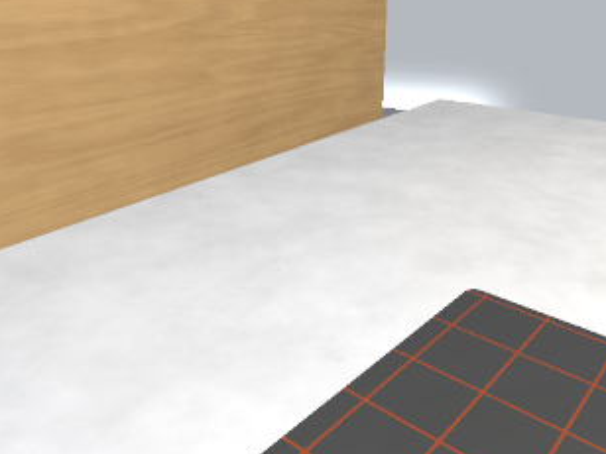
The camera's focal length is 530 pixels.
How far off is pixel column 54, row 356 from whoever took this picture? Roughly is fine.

314mm

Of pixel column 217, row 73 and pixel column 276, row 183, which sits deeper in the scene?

Pixel column 217, row 73

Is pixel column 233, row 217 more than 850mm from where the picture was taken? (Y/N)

N

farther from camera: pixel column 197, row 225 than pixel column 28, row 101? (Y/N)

N

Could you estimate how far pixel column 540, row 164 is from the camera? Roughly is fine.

629mm

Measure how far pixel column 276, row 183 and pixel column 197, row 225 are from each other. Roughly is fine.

123mm

